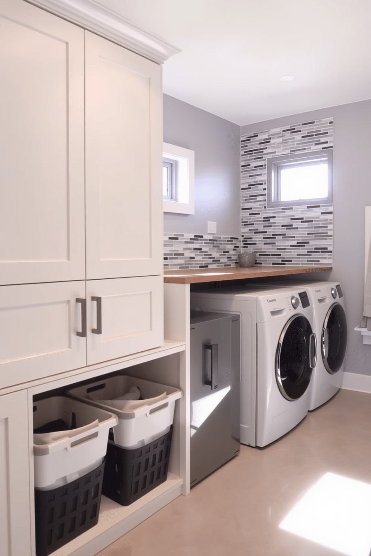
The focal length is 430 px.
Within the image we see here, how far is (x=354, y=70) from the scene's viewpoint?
2.70 metres

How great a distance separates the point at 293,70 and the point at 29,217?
82.8 inches

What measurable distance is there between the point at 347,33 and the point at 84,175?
168 cm

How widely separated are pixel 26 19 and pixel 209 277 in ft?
4.00

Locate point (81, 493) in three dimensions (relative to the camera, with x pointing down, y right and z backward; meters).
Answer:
(0.77, -0.37, -1.53)

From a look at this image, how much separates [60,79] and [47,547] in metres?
1.56

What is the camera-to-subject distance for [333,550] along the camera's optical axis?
5.19 feet

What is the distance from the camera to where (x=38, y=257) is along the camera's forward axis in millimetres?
1373

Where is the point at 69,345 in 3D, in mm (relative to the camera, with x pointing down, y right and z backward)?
(232, -402, -1484)

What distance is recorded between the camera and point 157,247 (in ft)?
6.01

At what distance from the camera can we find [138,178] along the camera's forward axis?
5.67 ft

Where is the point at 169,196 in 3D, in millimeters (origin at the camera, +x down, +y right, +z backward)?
(-589, -112, -3115)

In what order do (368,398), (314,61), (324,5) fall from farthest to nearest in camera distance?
(368,398) > (314,61) > (324,5)

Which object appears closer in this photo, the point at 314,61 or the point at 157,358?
the point at 157,358

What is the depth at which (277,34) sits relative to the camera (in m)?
2.25

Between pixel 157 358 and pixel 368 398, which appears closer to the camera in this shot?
pixel 157 358

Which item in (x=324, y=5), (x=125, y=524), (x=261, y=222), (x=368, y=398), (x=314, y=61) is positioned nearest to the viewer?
(x=125, y=524)

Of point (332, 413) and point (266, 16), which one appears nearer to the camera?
point (266, 16)

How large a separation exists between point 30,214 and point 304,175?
9.19ft

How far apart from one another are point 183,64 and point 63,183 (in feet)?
5.11

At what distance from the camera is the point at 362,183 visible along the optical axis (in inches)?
130

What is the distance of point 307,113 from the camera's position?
11.5 ft

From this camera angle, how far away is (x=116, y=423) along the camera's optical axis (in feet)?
5.32
